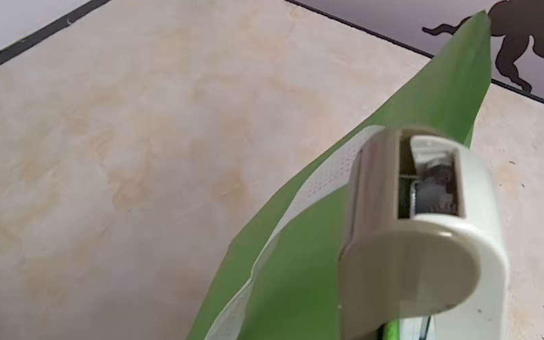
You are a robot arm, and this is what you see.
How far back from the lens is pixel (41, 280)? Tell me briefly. The estimated depth of pixel (41, 280) from the camera is 37.6 centimeters.
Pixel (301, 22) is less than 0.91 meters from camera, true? Yes
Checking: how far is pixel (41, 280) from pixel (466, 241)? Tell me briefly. In the real scene, pixel (41, 280) and pixel (466, 241) are separated by 36.5 centimeters, point to point.
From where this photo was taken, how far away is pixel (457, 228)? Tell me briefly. The camera sees pixel (457, 228) at a depth of 7.7 centimeters.
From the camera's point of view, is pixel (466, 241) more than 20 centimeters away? No
